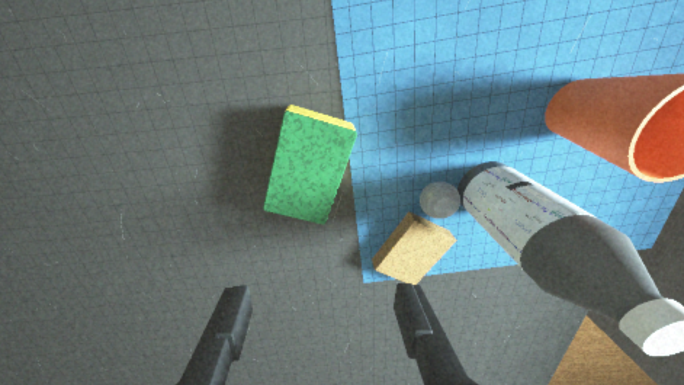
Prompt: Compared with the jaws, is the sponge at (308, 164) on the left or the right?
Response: From what I can see, left.

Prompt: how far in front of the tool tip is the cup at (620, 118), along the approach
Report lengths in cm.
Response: Something like 10 cm.

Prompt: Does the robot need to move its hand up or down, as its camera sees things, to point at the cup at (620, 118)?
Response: That's a move up.

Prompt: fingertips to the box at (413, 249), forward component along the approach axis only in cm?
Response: 16 cm ahead.

